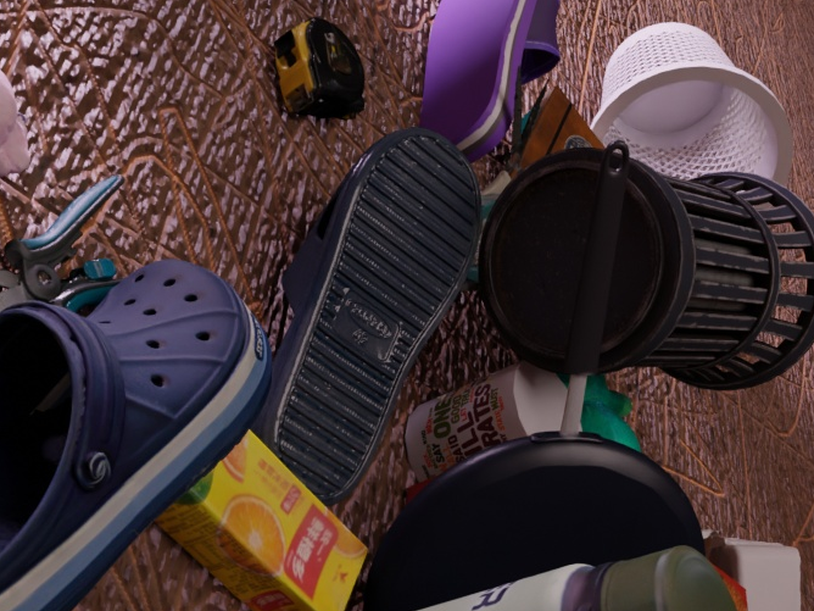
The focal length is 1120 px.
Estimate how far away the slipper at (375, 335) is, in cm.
68.7
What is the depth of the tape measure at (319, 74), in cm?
80.1
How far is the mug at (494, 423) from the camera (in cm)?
74.4
